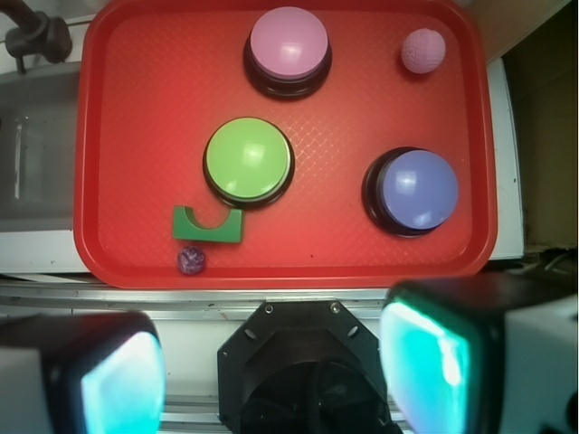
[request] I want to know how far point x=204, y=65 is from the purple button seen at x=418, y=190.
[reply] 0.243 m.
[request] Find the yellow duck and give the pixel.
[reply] Not found.
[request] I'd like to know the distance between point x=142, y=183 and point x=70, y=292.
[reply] 0.141 m.
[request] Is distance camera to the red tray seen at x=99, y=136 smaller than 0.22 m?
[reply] No.
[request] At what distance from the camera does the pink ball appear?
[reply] 0.271 m.
